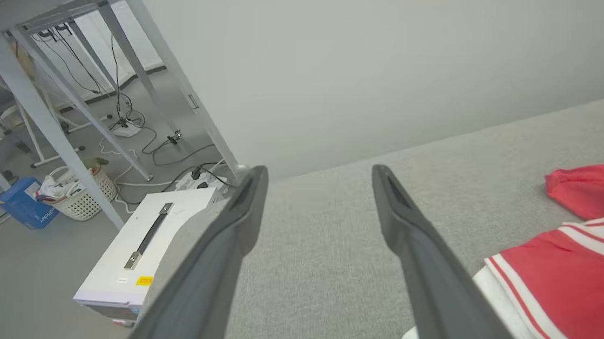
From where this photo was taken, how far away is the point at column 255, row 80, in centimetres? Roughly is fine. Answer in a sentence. The point at column 255, row 80 has a depth from the camera of 53 cm.
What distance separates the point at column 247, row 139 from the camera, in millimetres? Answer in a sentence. The z-distance from the camera to the point at column 247, row 139 is 631 mm.
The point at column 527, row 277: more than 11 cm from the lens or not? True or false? true
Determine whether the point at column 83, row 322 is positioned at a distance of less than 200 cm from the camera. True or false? true
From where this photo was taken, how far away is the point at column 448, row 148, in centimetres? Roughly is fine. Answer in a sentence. The camera is separated from the point at column 448, row 148 by 37 cm.
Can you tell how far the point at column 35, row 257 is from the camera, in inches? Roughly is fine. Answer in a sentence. The z-distance from the camera to the point at column 35, row 257 is 41 in.
